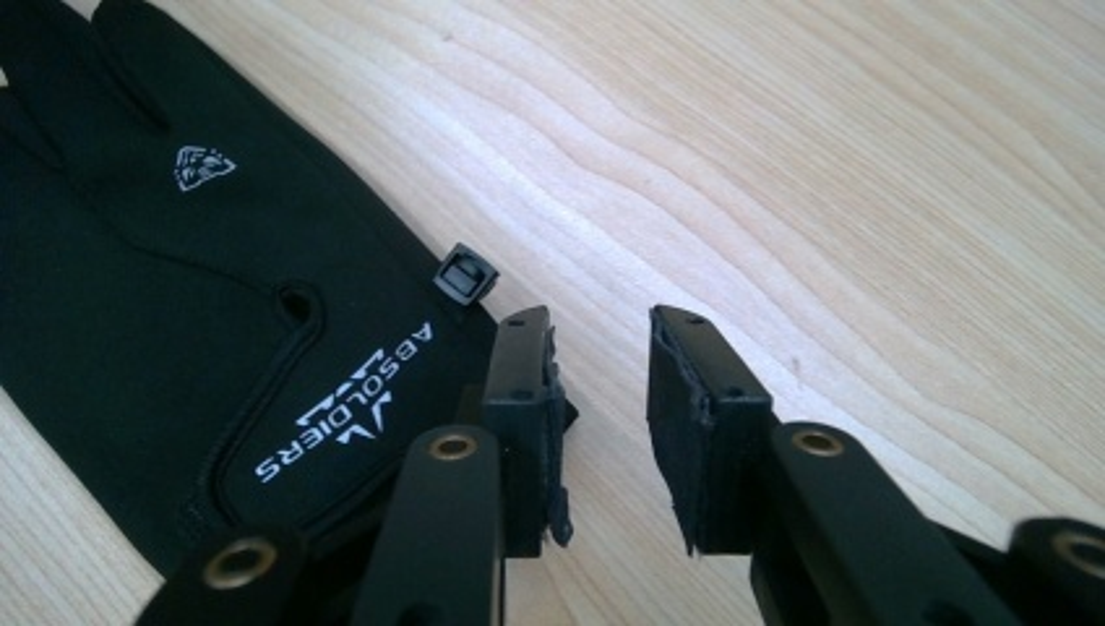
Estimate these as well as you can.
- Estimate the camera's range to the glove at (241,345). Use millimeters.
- 144 mm
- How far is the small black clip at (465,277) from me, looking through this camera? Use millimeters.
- 150 mm
